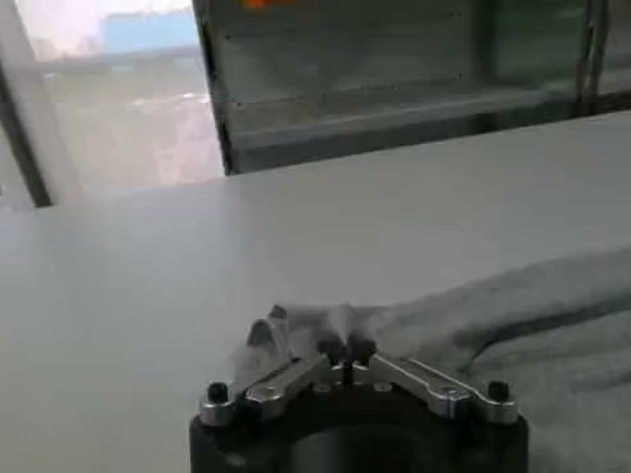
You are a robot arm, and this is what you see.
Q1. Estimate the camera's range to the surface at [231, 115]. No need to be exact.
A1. Measured from the camera, the surface at [231, 115] is 51 inches away.

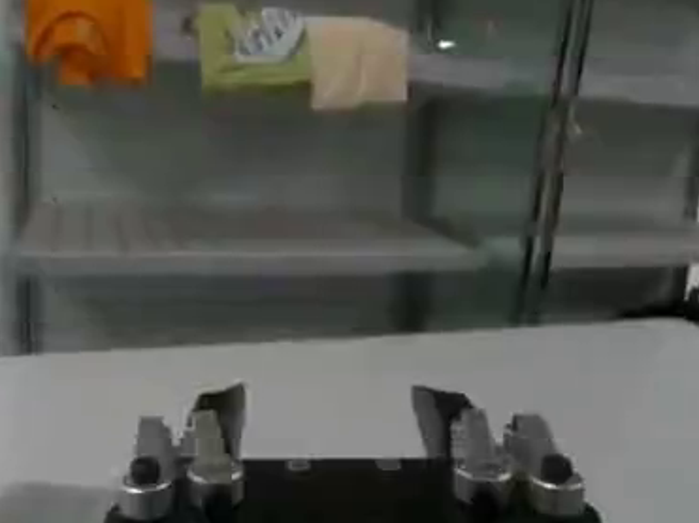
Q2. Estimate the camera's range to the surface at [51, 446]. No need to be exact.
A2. Measured from the camera, the surface at [51, 446] is 15 inches away.

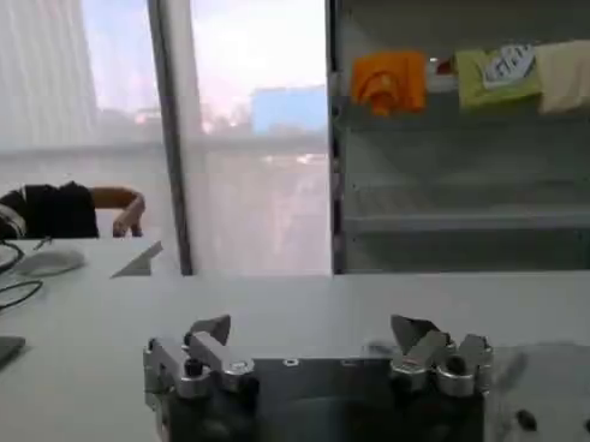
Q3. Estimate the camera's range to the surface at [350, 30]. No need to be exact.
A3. Measured from the camera, the surface at [350, 30] is 54 inches away.

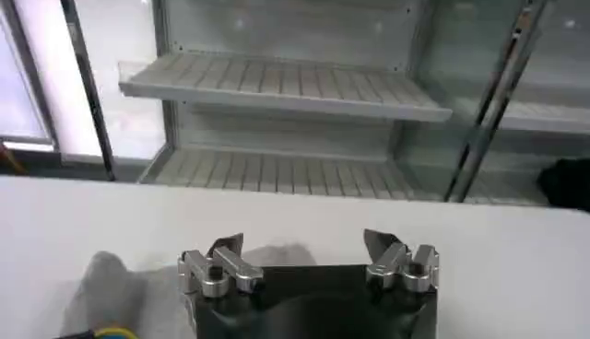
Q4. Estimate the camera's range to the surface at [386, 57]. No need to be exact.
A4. Measured from the camera, the surface at [386, 57] is 43 inches away.

